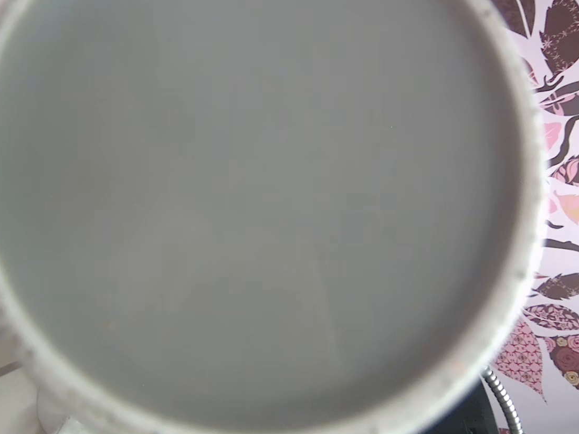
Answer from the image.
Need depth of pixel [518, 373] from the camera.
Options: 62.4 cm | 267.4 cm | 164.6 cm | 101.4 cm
62.4 cm
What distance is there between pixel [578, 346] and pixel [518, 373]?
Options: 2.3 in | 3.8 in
3.8 in
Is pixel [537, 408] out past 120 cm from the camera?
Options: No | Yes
No
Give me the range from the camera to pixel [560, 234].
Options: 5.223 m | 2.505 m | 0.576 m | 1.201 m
0.576 m
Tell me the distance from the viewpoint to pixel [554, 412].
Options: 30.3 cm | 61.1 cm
61.1 cm
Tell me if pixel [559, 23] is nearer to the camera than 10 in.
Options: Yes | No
No
